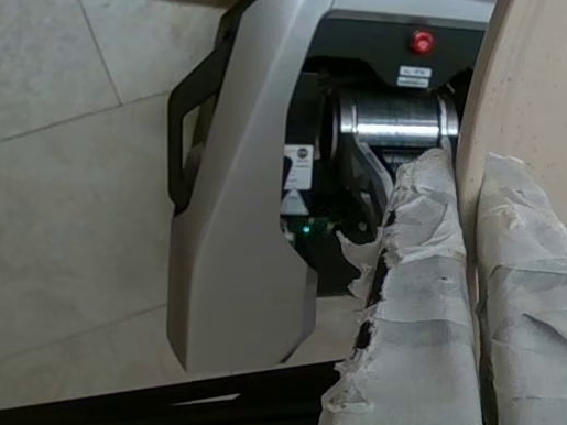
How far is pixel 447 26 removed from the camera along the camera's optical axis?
0.864m

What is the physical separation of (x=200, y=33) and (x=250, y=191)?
28.4 cm

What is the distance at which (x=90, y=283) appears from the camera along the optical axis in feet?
3.900

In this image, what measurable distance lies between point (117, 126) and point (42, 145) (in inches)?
4.20

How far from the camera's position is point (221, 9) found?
105.9 centimetres

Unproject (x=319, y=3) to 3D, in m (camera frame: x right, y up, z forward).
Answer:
(0.043, 0.240, 0.832)

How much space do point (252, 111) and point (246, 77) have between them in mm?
40

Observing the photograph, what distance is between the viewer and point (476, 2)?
0.849m

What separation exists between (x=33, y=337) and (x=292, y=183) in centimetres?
53.9

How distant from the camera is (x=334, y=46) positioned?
2.812 ft

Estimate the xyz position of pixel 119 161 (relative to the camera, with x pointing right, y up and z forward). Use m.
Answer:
(-0.239, 0.075, 1.121)

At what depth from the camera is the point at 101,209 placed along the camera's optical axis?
114.5cm

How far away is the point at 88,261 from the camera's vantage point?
1175 mm

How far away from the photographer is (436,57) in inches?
34.56

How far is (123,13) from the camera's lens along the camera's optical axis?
104.4 centimetres

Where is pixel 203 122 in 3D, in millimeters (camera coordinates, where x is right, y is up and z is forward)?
(-95, 109, 908)
